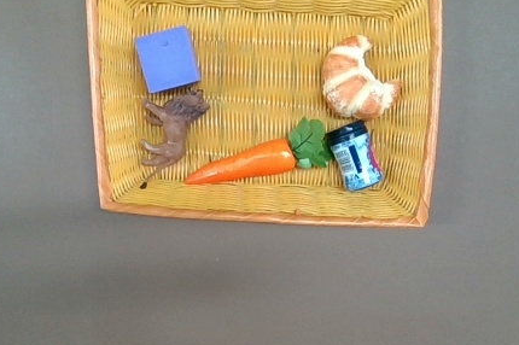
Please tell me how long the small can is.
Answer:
3 inches.
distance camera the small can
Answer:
22 inches.
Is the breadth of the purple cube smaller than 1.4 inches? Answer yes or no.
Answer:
No.
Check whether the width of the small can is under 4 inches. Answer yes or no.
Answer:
Yes.
